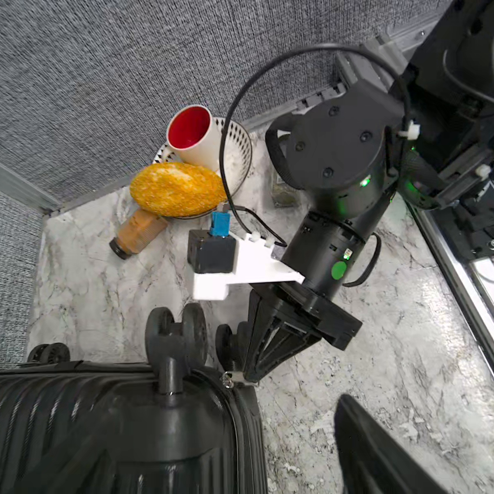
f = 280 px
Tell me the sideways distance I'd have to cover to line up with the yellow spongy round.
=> Close to 6.9 centimetres left.
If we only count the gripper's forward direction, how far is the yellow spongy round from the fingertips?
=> Around 36.1 centimetres to go.
